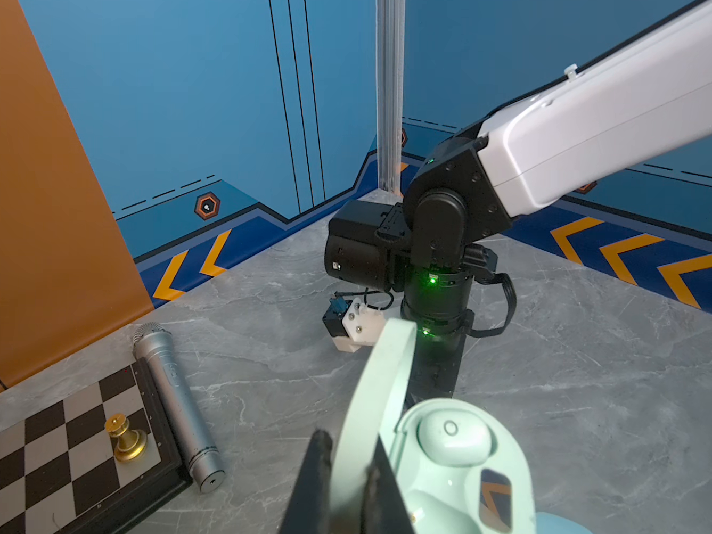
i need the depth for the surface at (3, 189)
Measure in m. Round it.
It's 0.41 m away.

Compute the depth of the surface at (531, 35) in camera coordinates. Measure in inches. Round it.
About 23 in.

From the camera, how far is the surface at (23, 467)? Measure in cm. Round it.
35 cm.

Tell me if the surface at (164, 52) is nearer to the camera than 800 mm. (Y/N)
Y

